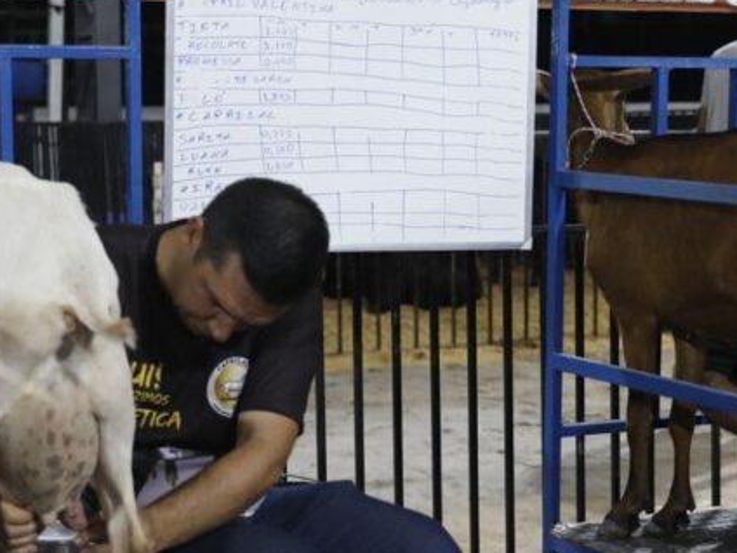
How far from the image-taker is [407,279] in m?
11.9

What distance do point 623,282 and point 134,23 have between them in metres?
1.45

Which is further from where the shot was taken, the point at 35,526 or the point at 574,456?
the point at 574,456

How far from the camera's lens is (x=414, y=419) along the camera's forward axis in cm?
896

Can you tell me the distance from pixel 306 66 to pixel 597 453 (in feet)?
13.1

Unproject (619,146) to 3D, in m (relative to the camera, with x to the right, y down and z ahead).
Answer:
(0.70, -0.36, 5.00)

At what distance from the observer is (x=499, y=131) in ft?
16.3

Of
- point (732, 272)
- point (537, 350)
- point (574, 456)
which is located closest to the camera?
point (732, 272)

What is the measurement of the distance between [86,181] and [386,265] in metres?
1.95

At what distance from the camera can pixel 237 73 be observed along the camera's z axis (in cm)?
471

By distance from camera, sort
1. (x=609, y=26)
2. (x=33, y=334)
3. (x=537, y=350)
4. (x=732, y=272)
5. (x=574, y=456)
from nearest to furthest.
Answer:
(x=33, y=334) < (x=732, y=272) < (x=574, y=456) < (x=537, y=350) < (x=609, y=26)

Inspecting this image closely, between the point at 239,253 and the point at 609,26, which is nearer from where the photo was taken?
the point at 239,253

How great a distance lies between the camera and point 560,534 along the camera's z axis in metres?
4.85

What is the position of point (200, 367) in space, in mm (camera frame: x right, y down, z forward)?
(-343, 187, 3723)

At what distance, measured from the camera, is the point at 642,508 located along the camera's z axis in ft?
16.2

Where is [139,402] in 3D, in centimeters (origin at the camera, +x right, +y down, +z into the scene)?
(-47, 26, 372)

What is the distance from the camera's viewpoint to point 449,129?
16.1ft

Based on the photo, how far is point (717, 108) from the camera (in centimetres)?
670

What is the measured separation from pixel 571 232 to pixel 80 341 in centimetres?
254

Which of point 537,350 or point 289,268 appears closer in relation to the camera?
point 289,268

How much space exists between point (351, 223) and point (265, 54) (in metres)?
0.51

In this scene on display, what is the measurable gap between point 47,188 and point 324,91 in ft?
5.49

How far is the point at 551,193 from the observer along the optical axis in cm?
476
